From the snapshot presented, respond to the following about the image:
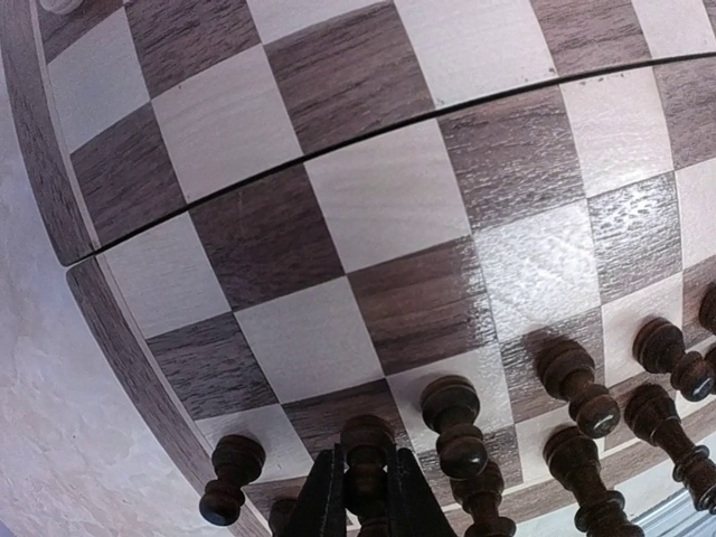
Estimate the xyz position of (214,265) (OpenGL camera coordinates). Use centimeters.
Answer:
(-3.6, 0.1, -9.3)

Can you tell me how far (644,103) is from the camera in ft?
0.248

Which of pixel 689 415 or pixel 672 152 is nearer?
pixel 672 152

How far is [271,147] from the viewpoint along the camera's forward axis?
0.277ft

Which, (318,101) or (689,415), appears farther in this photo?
(689,415)

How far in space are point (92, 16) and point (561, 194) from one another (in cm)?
13.0

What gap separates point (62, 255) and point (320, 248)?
0.079 m

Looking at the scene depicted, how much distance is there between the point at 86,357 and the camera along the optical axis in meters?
0.136

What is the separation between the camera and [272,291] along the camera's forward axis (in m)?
0.095

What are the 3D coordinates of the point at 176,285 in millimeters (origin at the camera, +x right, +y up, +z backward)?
(-47, -4, -95)

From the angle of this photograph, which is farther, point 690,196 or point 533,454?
point 533,454

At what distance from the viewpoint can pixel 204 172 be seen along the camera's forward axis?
86mm

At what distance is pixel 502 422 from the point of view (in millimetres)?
105

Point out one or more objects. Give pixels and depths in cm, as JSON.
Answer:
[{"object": "dark pawn", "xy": [367, 437], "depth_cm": 9.7}]

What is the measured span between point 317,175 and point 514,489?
119mm

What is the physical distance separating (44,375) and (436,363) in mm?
177

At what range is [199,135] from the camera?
8.4 cm

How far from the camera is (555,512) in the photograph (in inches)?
6.00
